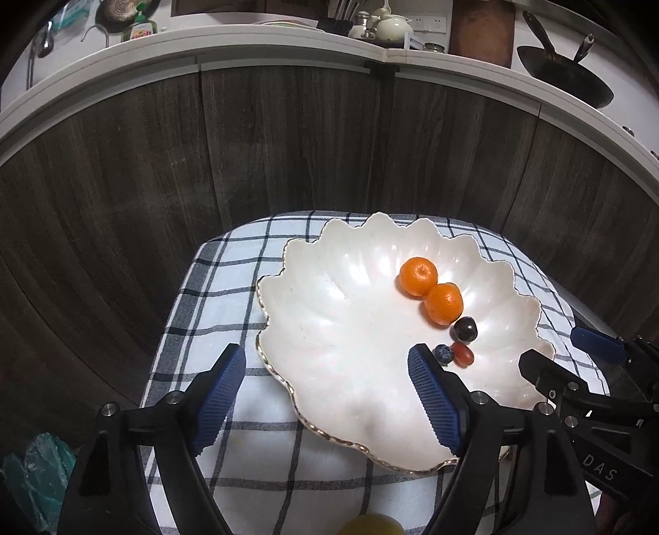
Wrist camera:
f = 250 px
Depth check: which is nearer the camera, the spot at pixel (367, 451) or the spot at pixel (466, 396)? the spot at pixel (466, 396)
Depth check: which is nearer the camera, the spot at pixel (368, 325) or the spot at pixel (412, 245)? the spot at pixel (368, 325)
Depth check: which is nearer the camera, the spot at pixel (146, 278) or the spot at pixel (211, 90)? the spot at pixel (211, 90)
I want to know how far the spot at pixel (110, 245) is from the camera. about 11.2 in
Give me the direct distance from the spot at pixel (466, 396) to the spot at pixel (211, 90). about 17.5 in
